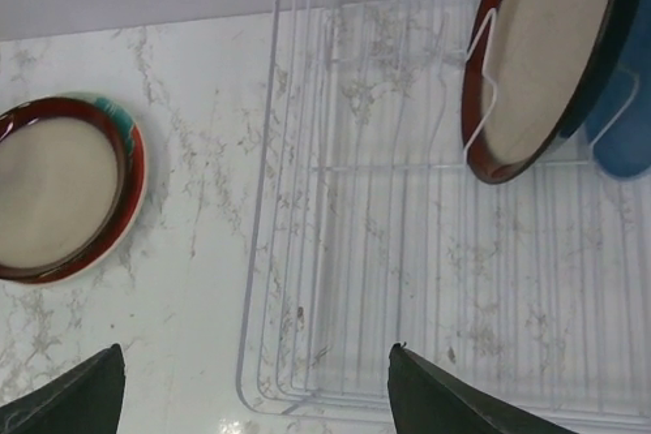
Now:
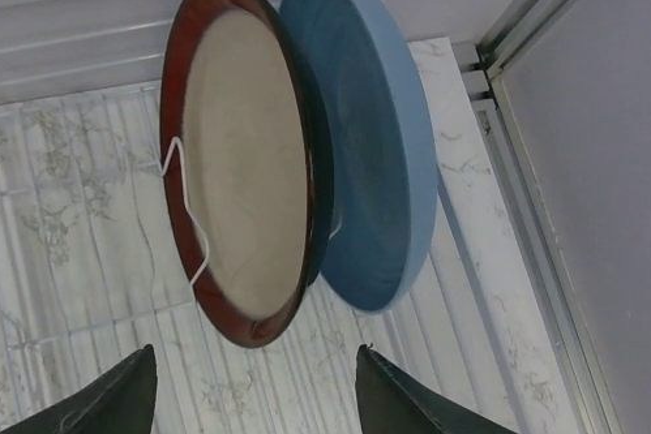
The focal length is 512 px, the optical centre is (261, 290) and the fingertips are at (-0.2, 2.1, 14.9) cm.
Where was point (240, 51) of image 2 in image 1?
out of view
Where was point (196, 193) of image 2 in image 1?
[497, 51]
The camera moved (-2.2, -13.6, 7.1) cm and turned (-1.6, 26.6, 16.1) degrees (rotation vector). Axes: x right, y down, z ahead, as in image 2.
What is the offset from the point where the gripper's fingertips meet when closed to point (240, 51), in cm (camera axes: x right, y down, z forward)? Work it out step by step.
Same point in image 1: out of view, so can't triangulate
Depth by eye ≈ 26.6 cm
Right of the camera = (x - centre x) × depth / focal length = (240 - 261) × 26.6 / 512 = -1.1 cm
Down from the camera = (y - centre y) × depth / focal length = (51 - 290) × 26.6 / 512 = -12.4 cm
Offset = (right, down, depth) - fingertips = (-1.1, -12.4, 26.6) - (-0.2, 2.1, 14.9) = (-0.9, -14.5, 11.7) cm
Would closing now pinch that exact spot? no
